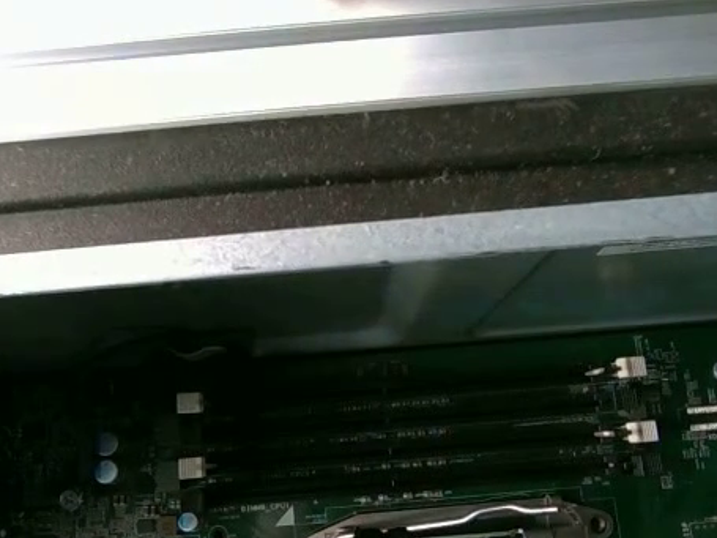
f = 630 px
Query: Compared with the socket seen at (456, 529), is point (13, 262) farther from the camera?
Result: no
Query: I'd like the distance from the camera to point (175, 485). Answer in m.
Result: 0.205
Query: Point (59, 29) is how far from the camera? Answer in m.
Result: 0.270
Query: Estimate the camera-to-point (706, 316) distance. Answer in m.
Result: 0.212
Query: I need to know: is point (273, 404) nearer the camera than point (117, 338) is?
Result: no
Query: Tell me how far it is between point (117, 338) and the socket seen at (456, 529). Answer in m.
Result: 0.123
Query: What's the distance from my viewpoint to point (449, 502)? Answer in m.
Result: 0.204
